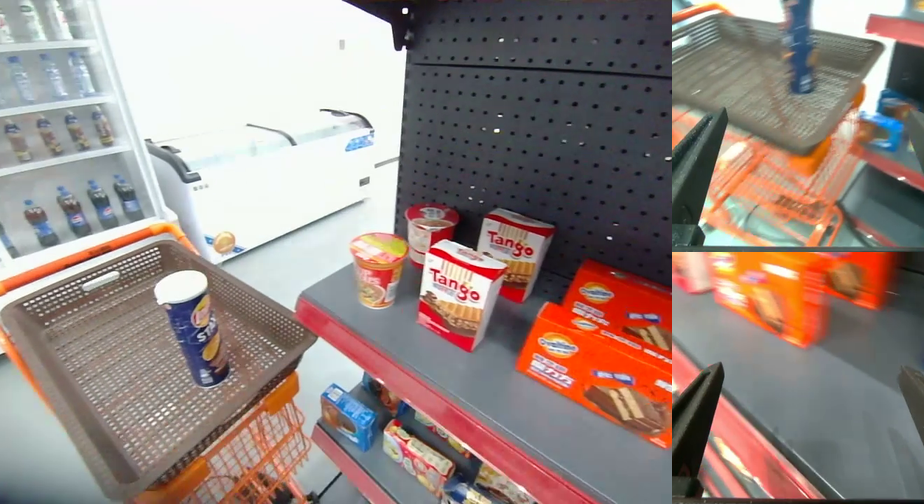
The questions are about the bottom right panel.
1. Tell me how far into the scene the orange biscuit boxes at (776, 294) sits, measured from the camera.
About 24.6 centimetres.
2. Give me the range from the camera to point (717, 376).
About 11.3 centimetres.
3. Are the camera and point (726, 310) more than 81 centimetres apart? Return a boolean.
False
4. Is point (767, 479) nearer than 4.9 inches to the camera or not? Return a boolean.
False
